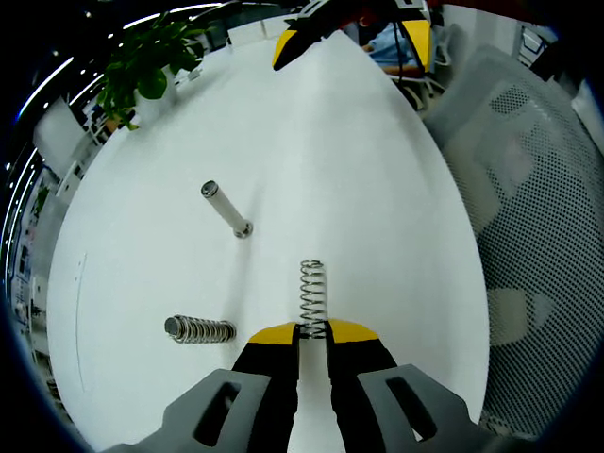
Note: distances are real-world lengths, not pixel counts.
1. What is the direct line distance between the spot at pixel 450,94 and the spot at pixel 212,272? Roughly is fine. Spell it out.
three hundred twenty-six millimetres
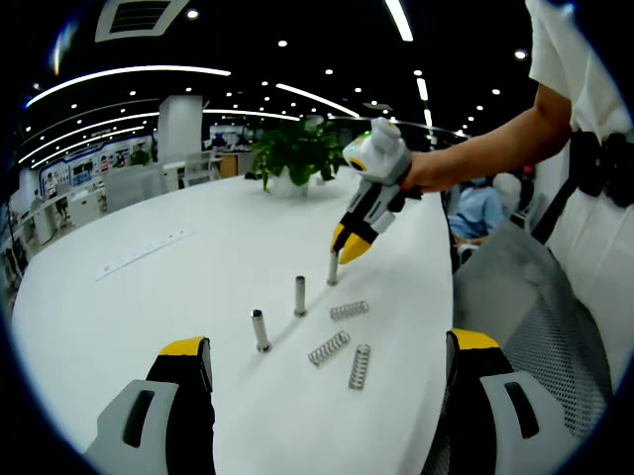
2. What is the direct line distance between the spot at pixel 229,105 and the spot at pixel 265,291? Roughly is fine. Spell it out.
six thousand six hundred six millimetres
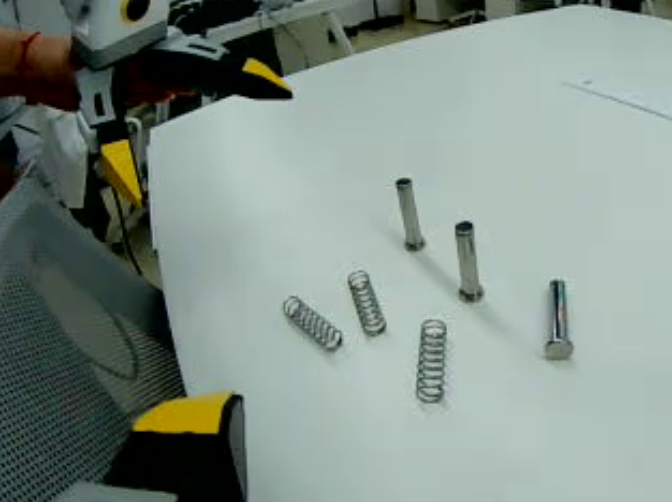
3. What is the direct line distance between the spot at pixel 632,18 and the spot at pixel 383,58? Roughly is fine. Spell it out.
six hundred seventy-seven millimetres
